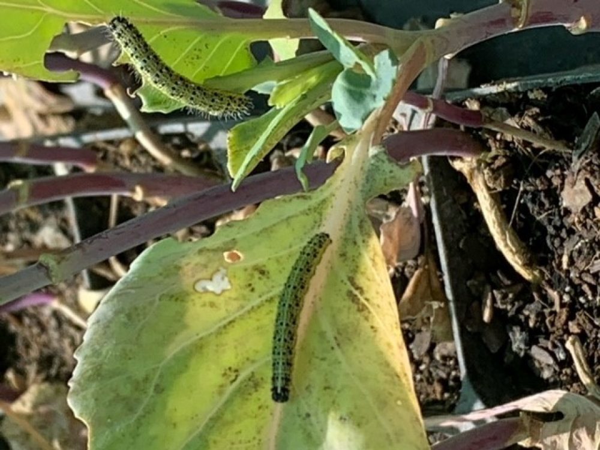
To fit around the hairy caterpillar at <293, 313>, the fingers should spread 0.5 centimetres.
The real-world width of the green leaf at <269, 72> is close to 0.8 centimetres.
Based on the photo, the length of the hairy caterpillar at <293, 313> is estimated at 3.8 centimetres.
